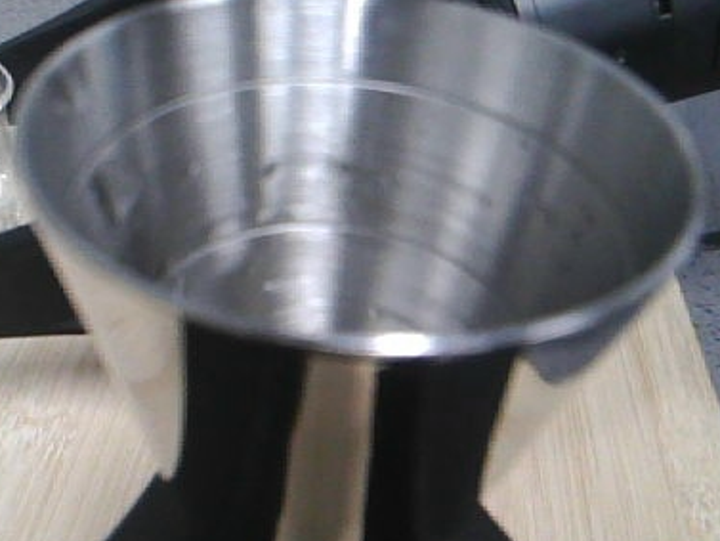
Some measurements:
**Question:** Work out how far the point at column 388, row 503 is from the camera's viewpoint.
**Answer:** 7.0 centimetres

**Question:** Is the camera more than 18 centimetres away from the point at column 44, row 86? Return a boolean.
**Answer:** false

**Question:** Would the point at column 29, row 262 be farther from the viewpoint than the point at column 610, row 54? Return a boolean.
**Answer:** false

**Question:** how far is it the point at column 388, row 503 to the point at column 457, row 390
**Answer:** 1.3 centimetres

